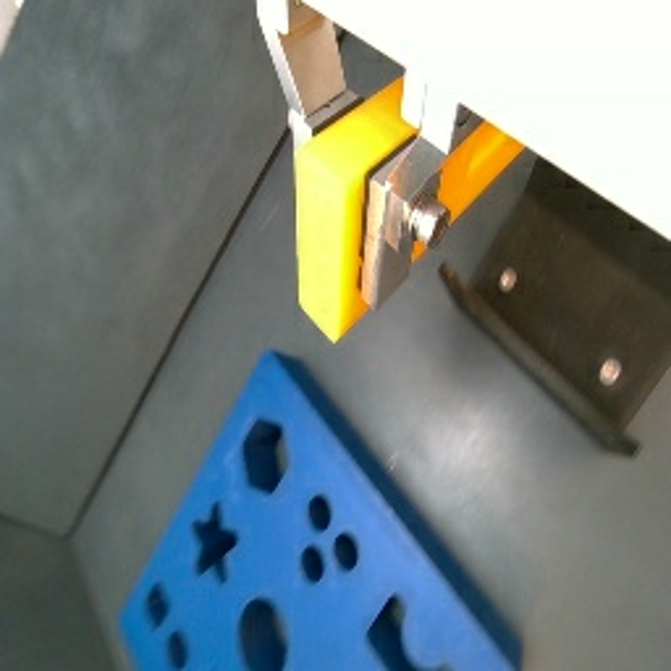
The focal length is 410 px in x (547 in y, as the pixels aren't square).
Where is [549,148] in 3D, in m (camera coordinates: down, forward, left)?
(-0.025, 0.070, -0.038)

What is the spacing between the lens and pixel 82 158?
362mm

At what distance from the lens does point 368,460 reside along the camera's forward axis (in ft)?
0.99

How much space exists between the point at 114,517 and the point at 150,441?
0.08m

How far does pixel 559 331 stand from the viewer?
27.2cm

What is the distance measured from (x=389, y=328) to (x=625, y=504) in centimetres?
17.7

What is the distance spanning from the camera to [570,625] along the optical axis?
0.26 meters

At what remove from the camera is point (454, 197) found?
16.1cm

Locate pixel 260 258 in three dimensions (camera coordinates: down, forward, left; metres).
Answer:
(-0.058, 0.396, 0.064)

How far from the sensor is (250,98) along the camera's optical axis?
0.38 meters

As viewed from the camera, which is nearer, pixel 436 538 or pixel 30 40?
pixel 436 538

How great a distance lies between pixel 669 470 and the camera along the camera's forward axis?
244 millimetres

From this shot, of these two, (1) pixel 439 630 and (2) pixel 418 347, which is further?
(2) pixel 418 347

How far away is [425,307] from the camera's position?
1.052 ft

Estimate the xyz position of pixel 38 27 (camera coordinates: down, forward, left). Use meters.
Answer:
(-0.190, 0.331, 0.235)

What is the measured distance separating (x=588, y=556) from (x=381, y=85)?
0.31m

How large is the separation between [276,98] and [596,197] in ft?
0.89

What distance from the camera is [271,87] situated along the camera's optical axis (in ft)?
1.24

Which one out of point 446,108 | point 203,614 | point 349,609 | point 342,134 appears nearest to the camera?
point 446,108

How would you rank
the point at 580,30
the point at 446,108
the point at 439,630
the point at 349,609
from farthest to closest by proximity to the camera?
the point at 349,609
the point at 439,630
the point at 446,108
the point at 580,30

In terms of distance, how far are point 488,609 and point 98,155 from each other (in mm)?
413

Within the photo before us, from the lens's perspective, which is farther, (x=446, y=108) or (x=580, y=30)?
(x=446, y=108)

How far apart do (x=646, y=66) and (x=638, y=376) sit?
0.817 ft
